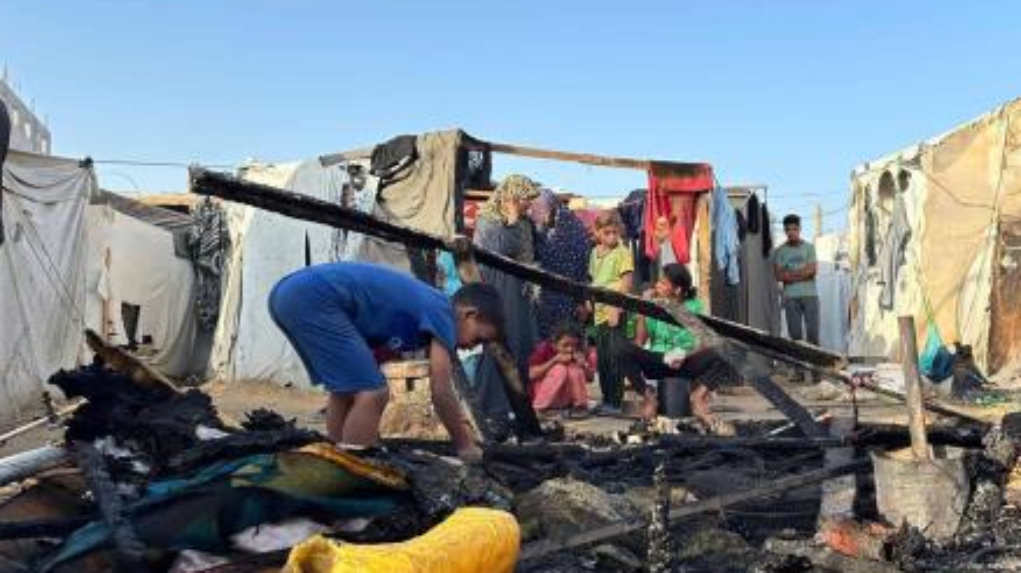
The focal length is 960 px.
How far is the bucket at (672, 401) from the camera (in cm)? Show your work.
Endpoints: (674, 378), (674, 419)
Actual span ~ 31.9 cm
Span in the image = 419 - 378 = 41 px
Distance from the camera = focal length * actual span / span in the image = 960 * 31.9 / 41 = 746.9 cm
